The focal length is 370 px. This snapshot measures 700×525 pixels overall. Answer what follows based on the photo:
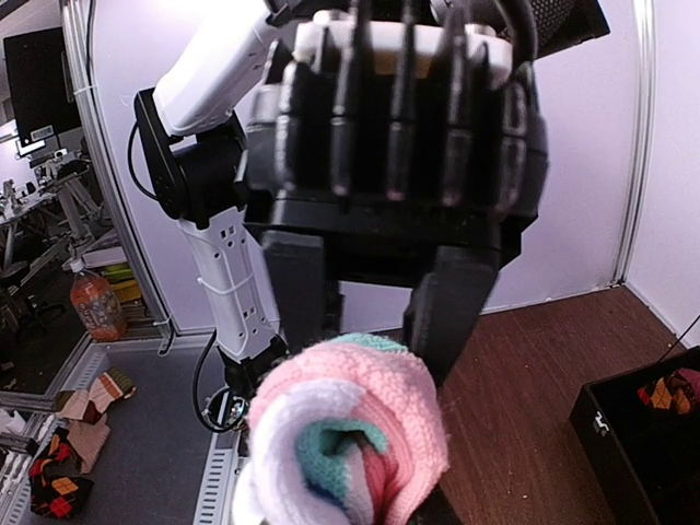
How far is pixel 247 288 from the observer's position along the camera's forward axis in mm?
405

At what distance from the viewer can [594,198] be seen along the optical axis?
63.8 centimetres

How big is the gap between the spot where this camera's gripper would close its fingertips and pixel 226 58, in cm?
24.3

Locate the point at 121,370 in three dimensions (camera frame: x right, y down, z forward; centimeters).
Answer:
(-48.2, 22.8, 63.8)

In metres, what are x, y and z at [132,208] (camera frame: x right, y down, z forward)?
(-0.405, -0.093, 0.589)

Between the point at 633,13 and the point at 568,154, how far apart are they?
13.03 inches

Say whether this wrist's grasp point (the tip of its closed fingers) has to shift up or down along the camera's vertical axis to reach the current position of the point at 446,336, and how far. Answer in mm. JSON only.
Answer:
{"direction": "up", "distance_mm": 31}

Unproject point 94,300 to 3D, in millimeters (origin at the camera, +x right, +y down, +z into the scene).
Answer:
(-569, 89, 670)

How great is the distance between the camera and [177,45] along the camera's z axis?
0.47 m

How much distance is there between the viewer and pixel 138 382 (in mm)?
606

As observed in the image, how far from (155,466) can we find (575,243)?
0.87 metres

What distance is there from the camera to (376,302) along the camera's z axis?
70.9 centimetres

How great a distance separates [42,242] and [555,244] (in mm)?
4396

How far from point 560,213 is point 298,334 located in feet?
2.26

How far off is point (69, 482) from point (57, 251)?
3.81m

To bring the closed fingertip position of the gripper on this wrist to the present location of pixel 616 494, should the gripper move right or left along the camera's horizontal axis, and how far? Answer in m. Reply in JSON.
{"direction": "right", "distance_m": 0.305}

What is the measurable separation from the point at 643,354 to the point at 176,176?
0.73 meters

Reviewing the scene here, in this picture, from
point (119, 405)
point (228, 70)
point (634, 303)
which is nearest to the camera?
point (228, 70)

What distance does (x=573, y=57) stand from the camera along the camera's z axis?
0.50 metres

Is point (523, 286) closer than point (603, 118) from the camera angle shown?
No

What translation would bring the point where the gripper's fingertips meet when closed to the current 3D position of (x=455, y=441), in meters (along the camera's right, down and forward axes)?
(0.135, 0.193, 0.360)

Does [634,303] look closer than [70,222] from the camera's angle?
Yes

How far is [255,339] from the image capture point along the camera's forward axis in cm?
43.5

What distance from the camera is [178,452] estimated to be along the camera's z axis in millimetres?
468

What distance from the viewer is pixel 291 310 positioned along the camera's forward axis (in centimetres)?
11.0

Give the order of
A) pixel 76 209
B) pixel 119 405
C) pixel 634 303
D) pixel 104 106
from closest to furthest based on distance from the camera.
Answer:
pixel 104 106 → pixel 119 405 → pixel 634 303 → pixel 76 209

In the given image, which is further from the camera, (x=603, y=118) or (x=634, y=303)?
(x=634, y=303)
